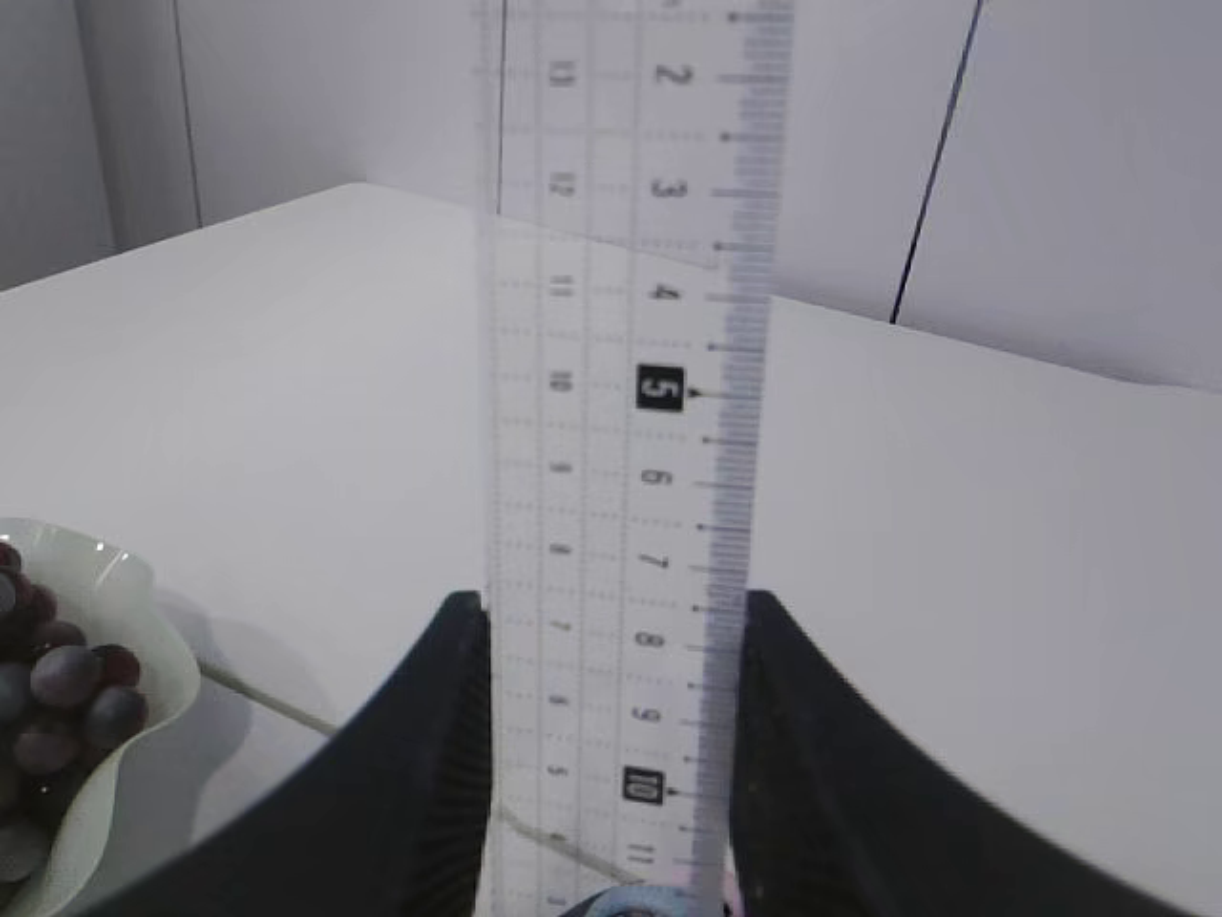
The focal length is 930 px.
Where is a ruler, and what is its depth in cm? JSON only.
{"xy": [634, 109], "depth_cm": 9.4}
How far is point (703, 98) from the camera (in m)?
0.093
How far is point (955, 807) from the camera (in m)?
0.072
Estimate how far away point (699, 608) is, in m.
0.107
